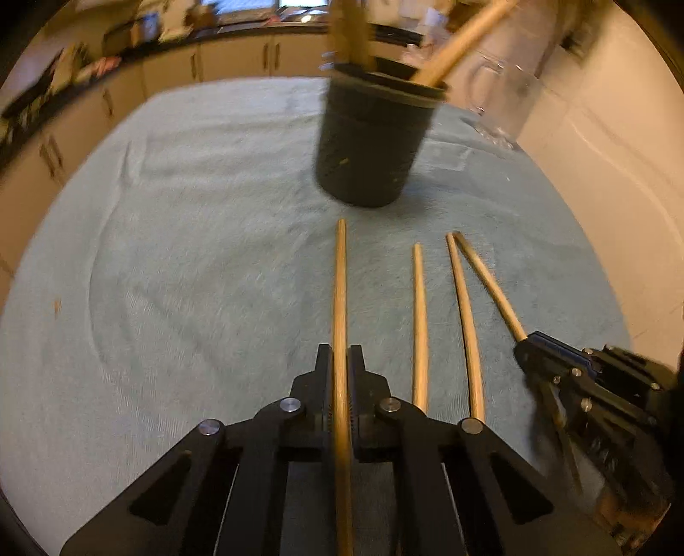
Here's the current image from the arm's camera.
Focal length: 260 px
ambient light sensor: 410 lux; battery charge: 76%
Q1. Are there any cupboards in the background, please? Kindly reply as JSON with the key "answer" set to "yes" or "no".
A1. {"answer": "yes"}

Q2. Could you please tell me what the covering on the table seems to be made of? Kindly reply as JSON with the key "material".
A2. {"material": "fabric"}

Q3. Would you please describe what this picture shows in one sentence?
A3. A dark two-jawed gripper is over a table with a blue-grey cloth, where several thin wooden sticks lie near a dark cup holding more sticks, with a second gripper at the right.

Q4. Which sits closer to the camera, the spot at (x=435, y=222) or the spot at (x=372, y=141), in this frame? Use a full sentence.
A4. Between the spot at (x=435, y=222) and the spot at (x=372, y=141), the lens is nearest to the spot at (x=372, y=141).

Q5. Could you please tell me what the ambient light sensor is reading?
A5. The ambient light sensor is reading 410 lux.

